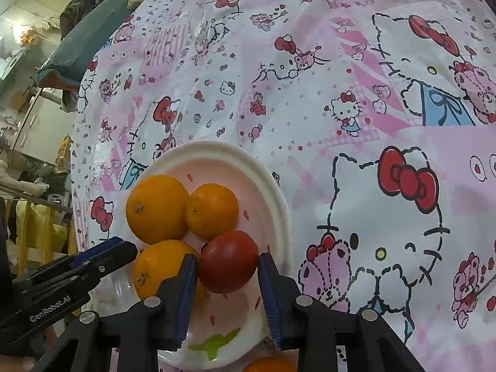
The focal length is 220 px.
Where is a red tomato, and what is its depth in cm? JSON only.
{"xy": [228, 262], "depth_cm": 11.2}
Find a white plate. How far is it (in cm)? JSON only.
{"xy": [196, 163], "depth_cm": 19.6}
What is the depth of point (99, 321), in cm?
6.5
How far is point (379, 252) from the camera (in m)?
0.102
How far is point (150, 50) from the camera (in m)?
0.317
